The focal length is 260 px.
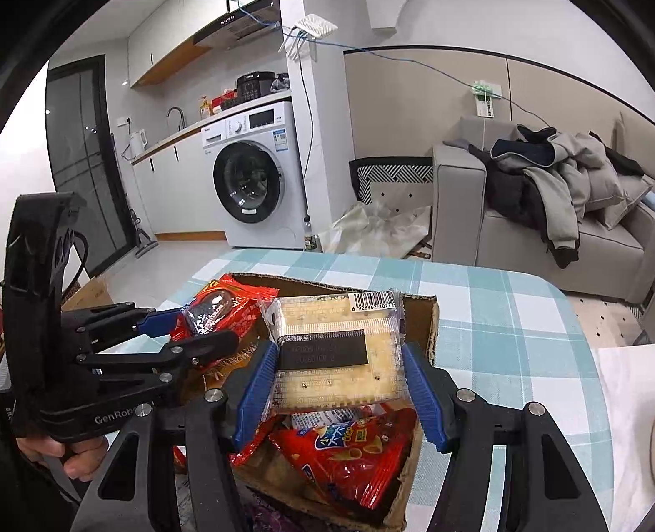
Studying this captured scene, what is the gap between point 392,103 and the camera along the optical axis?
1351 mm

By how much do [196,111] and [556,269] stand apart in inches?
107.40

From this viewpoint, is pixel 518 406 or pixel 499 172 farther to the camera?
pixel 499 172

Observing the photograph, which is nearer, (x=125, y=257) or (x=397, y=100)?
(x=397, y=100)

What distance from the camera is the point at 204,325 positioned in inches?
6.43

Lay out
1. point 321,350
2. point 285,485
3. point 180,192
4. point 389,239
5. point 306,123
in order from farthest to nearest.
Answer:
1. point 180,192
2. point 389,239
3. point 306,123
4. point 285,485
5. point 321,350

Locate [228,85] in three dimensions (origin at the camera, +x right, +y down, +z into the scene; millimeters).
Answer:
(-804, -1463, 1556)

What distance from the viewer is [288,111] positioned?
3.591 ft

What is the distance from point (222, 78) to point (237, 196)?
3.858 feet

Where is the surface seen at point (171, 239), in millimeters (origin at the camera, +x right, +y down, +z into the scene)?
(-1481, -271, 2086)

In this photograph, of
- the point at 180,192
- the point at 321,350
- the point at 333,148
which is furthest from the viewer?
the point at 180,192

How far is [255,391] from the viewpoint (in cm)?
7.8

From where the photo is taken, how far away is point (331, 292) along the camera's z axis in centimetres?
20.4

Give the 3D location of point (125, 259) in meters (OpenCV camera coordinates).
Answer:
(-1.936, -0.103, 1.882)

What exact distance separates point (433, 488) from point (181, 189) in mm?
2117

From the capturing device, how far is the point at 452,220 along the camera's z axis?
888mm

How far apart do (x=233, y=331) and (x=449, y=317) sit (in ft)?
0.842

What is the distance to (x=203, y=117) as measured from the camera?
163.5cm

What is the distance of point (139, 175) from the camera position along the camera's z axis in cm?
178.4

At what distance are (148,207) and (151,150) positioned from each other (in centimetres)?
61.0

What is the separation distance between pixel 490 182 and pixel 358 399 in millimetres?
1007

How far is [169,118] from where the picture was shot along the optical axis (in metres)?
1.872

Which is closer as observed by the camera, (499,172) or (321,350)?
(321,350)
